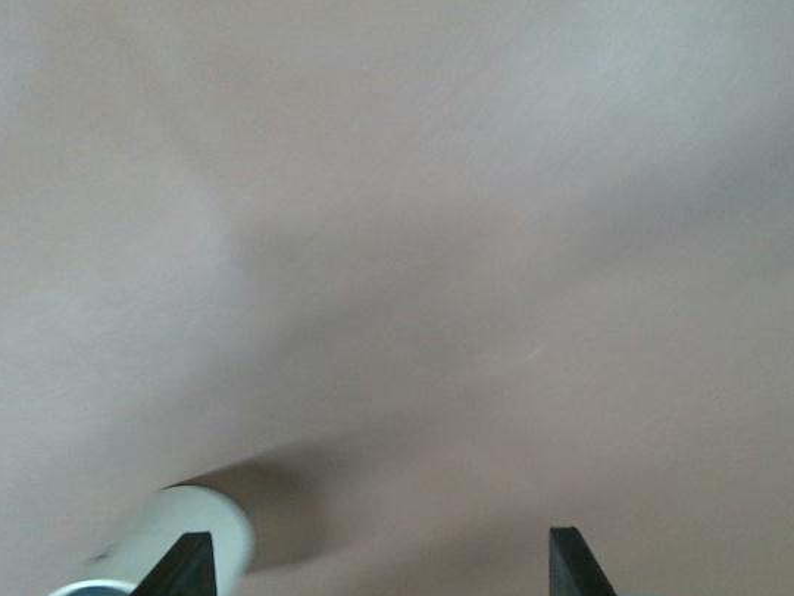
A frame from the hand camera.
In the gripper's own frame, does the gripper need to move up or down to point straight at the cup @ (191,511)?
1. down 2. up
1.
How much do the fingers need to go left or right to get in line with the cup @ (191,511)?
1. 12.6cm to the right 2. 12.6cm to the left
2.
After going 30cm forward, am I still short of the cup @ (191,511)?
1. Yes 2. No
2.
